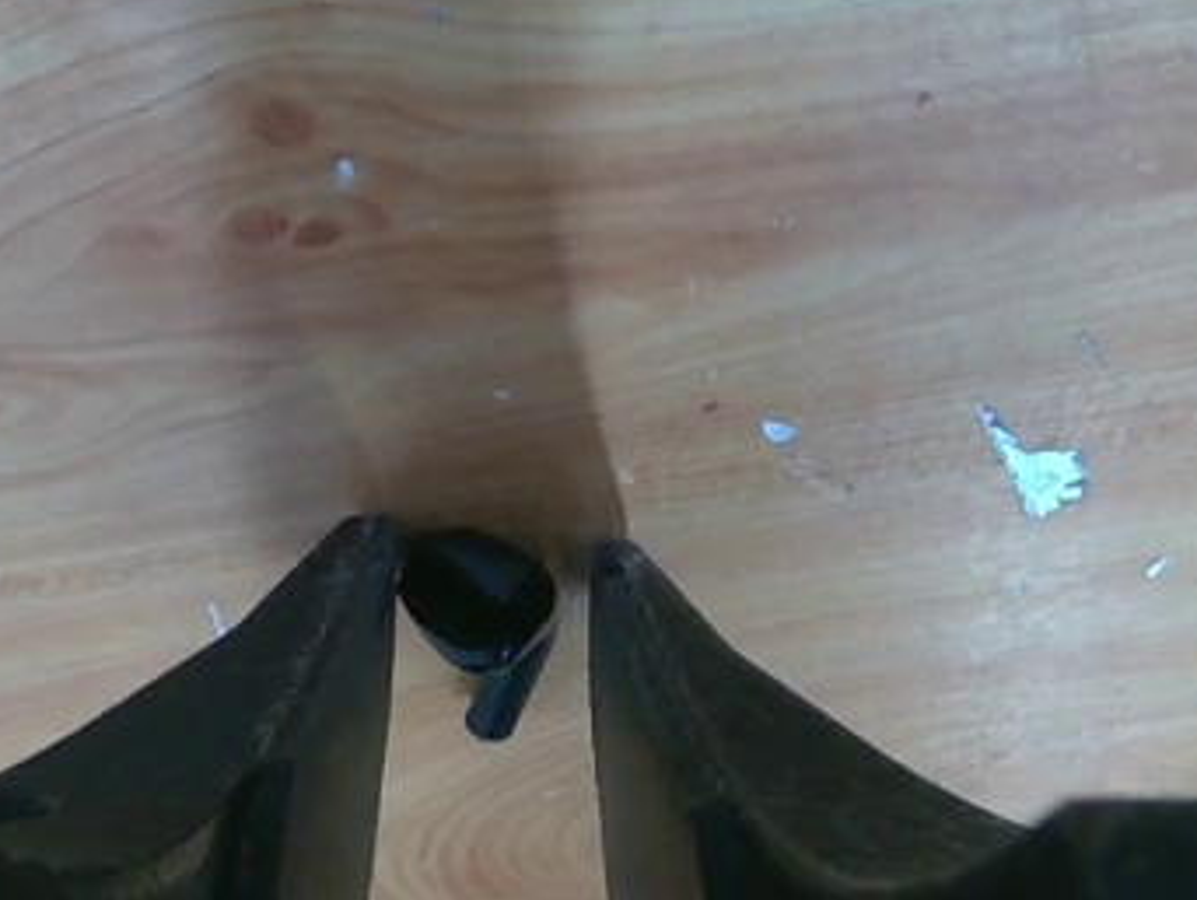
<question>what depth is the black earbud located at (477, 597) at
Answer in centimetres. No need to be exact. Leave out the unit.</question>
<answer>15</answer>
